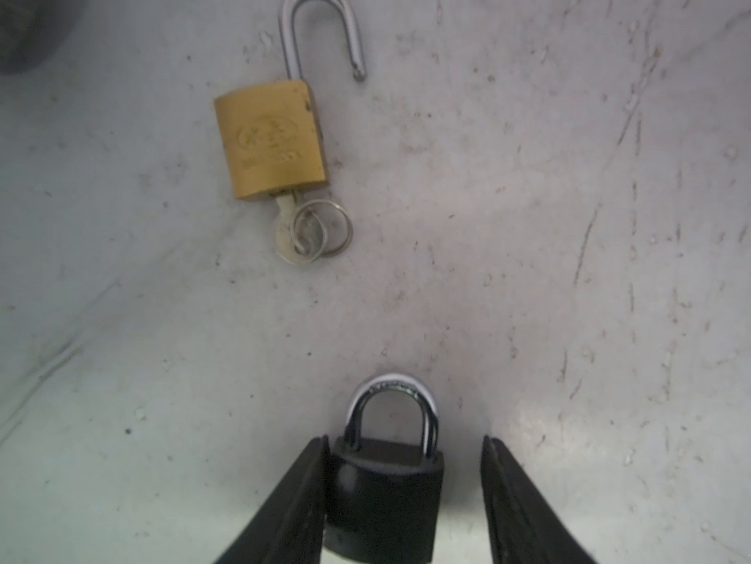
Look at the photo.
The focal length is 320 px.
A bar sliding in from the right side of the image would reach which one last, the brass padlock at (268,122) or the silver shackle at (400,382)?
The brass padlock.
If the silver shackle were moved to the other side of the brass padlock at (268,122), which way would it travel in the picture, left or right?
Left.
